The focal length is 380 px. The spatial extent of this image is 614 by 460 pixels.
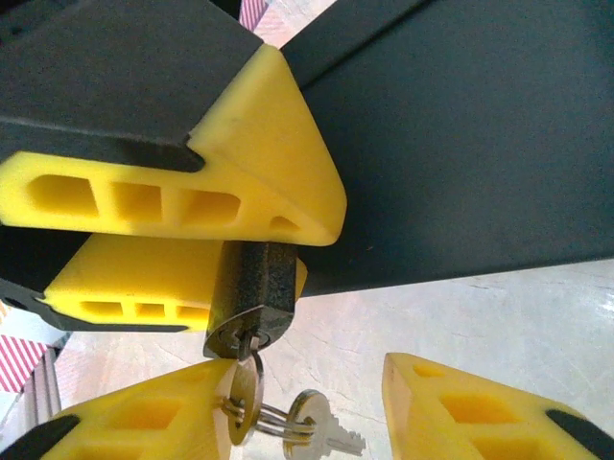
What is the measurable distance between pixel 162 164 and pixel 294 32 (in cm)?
51.4

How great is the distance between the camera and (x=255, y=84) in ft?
0.22

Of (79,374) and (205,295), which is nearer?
(205,295)

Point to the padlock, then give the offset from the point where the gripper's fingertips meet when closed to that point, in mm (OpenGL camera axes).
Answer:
(251, 292), offset (-12, 23, 16)

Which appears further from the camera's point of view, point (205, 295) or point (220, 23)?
point (205, 295)

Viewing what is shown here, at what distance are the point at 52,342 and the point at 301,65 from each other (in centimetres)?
67.7

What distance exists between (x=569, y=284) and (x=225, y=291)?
16.6 centimetres

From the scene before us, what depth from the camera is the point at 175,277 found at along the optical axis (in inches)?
3.80

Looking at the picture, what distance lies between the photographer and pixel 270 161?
0.06 metres

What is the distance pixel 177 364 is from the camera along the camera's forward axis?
34.8cm

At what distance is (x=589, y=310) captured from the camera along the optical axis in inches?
6.40

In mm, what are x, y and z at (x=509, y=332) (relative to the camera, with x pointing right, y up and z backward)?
(99, -48, -179)

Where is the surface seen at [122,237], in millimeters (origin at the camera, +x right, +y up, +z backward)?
(-48, -2, -99)

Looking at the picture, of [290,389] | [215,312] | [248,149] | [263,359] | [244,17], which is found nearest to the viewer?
[248,149]

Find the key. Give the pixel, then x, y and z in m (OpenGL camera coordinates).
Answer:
[244, 387], at (-0.013, -0.035, -0.085)

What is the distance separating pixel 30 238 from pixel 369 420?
185 millimetres

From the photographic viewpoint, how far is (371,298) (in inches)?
9.43

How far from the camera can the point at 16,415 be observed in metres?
0.56

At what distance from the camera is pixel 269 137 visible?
65 mm
